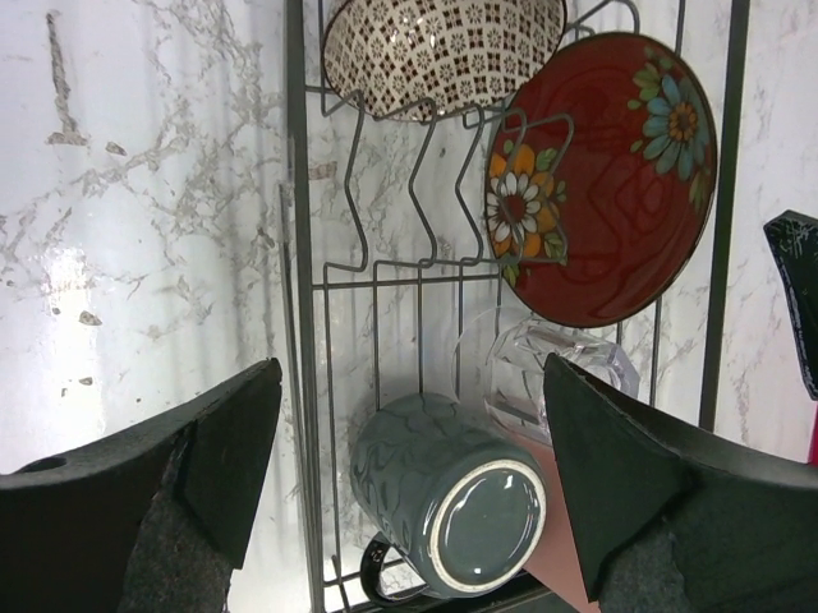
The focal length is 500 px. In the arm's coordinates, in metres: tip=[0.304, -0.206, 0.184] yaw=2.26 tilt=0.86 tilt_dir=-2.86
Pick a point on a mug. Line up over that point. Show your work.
Mug: at (453, 494)
Where the gripper would land: (294, 311)
Error right in the picture ~ 0.051 m
Error up in the picture ~ -0.080 m
Picture right, in the arm's axes = (cos(yaw), sin(yaw)) = (cos(2.26), sin(2.26)) = (-0.636, 0.772)
Picture up, in the arm's axes = (-sin(yaw), cos(yaw)) = (-0.772, -0.636)
Move = error right * picture right + error up * picture up = 0.051 * (-0.636, 0.772) + (-0.080) * (-0.772, -0.636) = (0.029, 0.090) m
Goal = tip + move = (0.304, -0.206) + (0.029, 0.090) = (0.333, -0.116) m
Distance to move = sqrt(0.029**2 + 0.090**2) = 0.095 m
Lined up before the move (within 0.02 m)? 0.095 >= 0.02, so no
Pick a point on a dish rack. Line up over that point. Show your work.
Dish rack: at (424, 275)
Where the gripper would land: (294, 311)
Error right in the picture ~ 0.088 m
Error up in the picture ~ 0.021 m
Picture right, in the arm's axes = (cos(yaw), sin(yaw)) = (cos(2.26), sin(2.26)) = (-0.636, 0.772)
Picture up, in the arm's axes = (-sin(yaw), cos(yaw)) = (-0.772, -0.636)
Move = error right * picture right + error up * picture up = 0.088 * (-0.636, 0.772) + 0.021 * (-0.772, -0.636) = (-0.072, 0.055) m
Goal = tip + move = (0.304, -0.206) + (-0.072, 0.055) = (0.232, -0.151) m
Distance to move = sqrt((-0.072)**2 + 0.055**2) = 0.091 m
Lined up before the move (within 0.02 m)? 0.091 >= 0.02, so no
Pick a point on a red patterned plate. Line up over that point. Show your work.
Red patterned plate: at (626, 197)
Where the gripper would land: (294, 311)
Error right in the picture ~ 0.153 m
Error up in the picture ~ 0.064 m
Picture right, in the arm's axes = (cos(yaw), sin(yaw)) = (cos(2.26), sin(2.26)) = (-0.636, 0.772)
Picture up, in the arm's axes = (-sin(yaw), cos(yaw)) = (-0.772, -0.636)
Move = error right * picture right + error up * picture up = 0.153 * (-0.636, 0.772) + 0.064 * (-0.772, -0.636) = (-0.147, 0.077) m
Goal = tip + move = (0.304, -0.206) + (-0.147, 0.077) = (0.157, -0.129) m
Distance to move = sqrt((-0.147)**2 + 0.077**2) = 0.166 m
Lined up before the move (within 0.02 m)? 0.166 >= 0.02, so no
